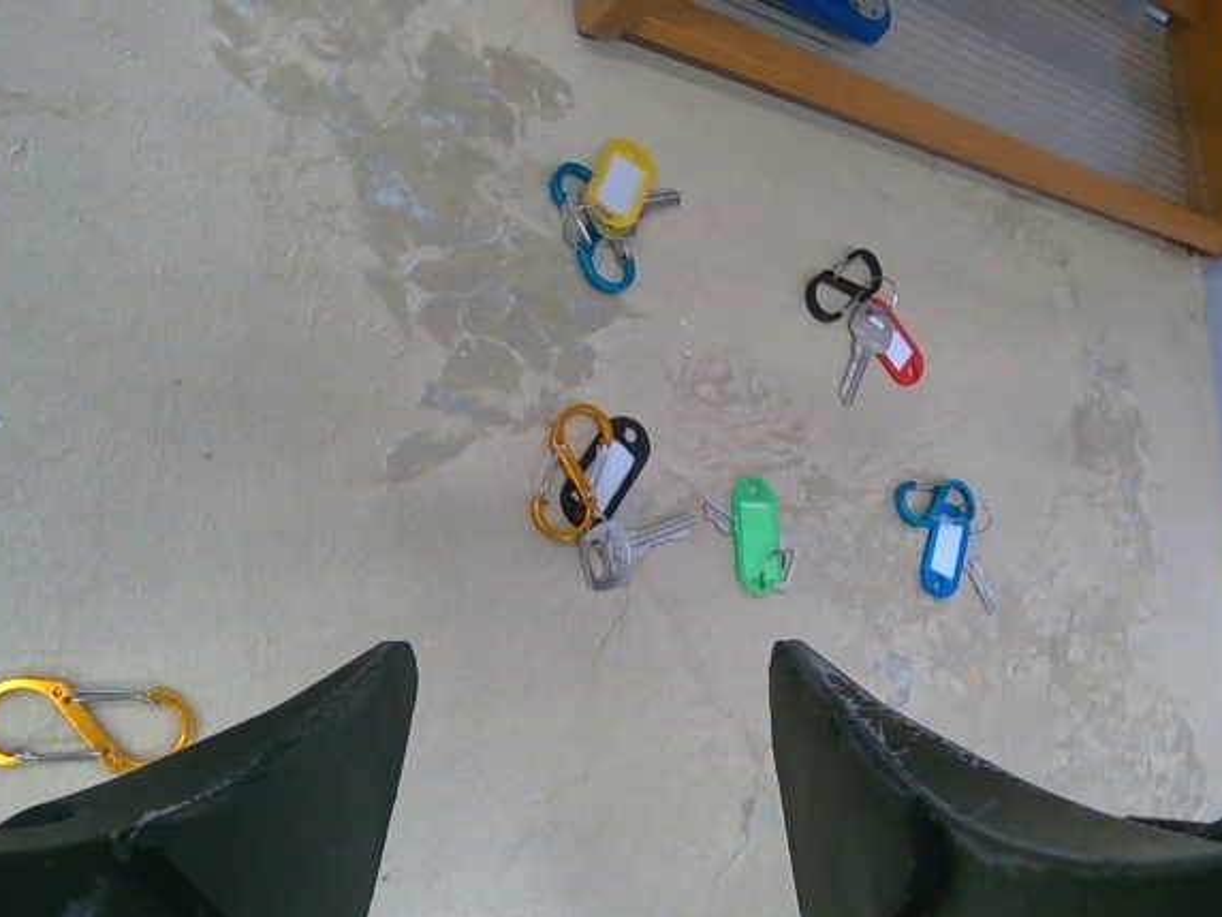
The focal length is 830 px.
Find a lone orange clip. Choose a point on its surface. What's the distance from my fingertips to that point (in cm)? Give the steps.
Where the fingertips would meet: at (590, 660), depth ≈ 14.8 cm
Lone orange clip: at (71, 725), depth ≈ 21.9 cm
Ahead = object depth - fingertip depth = 21.9 - 14.8 = 7.1 cm
Right of the fingertips ≈ -14.3 cm
Down from the fingertips ≈ 3.0 cm
Straight-line distance = √(ahead² + right² + down²) = √(7.1² + (-14.3)² + 3.0²) = 16.2 cm
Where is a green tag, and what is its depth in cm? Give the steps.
Pixel: (753, 537)
Edges: (733, 490), (783, 585)
Apparent size = √((783 - 733)² + (585 - 490)²) = 107 px
True size ≈ 4.5 cm
Distance = focal length · true size / apparent size = 830 · 4.5 / 107 = 34.9 cm
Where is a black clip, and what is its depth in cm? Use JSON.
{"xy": [847, 287], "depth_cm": 38.6}
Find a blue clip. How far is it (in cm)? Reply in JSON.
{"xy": [941, 546], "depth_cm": 40.1}
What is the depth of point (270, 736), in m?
0.097
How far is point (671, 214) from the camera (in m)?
0.342
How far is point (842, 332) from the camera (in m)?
0.387
